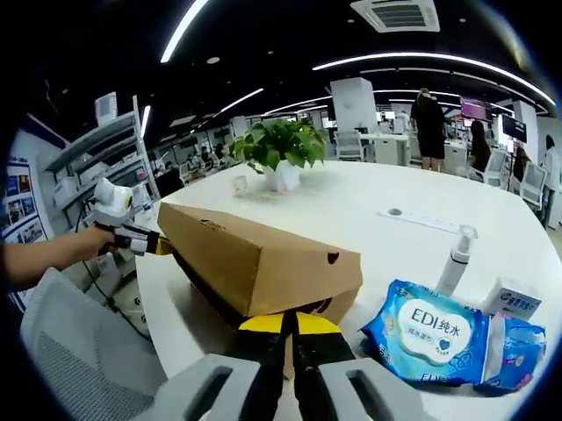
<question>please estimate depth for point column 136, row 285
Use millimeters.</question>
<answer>1494mm</answer>
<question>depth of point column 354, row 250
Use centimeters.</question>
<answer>35.4cm</answer>
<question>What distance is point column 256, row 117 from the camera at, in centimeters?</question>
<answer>559.5cm</answer>
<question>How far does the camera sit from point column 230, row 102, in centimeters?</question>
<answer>470.3cm</answer>
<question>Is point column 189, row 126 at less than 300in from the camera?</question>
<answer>Yes</answer>
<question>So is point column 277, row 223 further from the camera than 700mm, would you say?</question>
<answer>No</answer>
